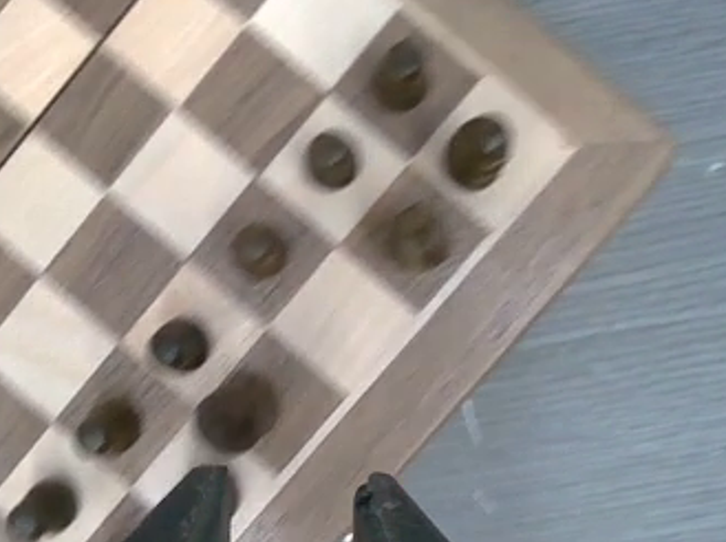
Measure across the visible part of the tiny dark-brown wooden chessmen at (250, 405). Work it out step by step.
Physical span ≈ 2.5 cm
Edge pixels: (208, 439), (275, 386)
Apparent span = √((275 - 208)² + (439 - 386)²) = 85 px
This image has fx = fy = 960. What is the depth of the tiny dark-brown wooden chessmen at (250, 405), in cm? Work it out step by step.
Distance from the camera = focal length × physical span / apparent span = 960 × 2.5 / 85 = 28.2 cm
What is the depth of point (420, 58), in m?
0.240
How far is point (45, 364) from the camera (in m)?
0.275
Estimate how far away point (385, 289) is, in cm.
26.8
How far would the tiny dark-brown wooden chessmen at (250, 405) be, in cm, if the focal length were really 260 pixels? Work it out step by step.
Distance from the camera = focal length × physical span / apparent span = 260 × 2.5 / 85 = 7.6 cm
